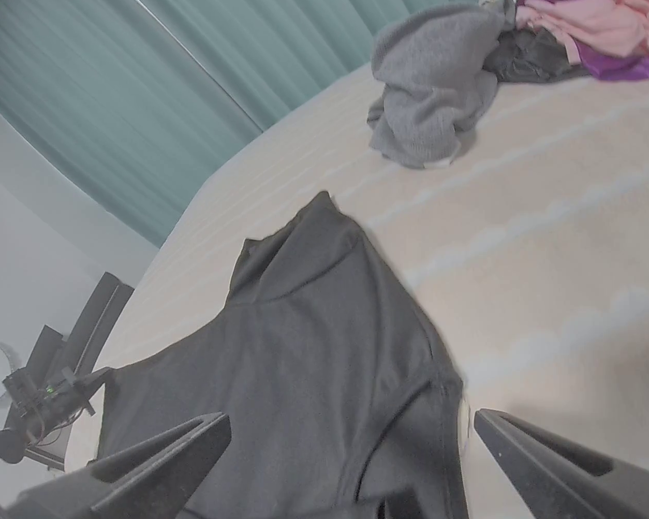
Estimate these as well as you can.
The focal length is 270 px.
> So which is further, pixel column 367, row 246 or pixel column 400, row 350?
pixel column 367, row 246
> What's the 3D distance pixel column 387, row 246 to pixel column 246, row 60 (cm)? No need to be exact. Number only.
151
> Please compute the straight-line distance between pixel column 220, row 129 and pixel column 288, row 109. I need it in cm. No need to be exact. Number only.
44
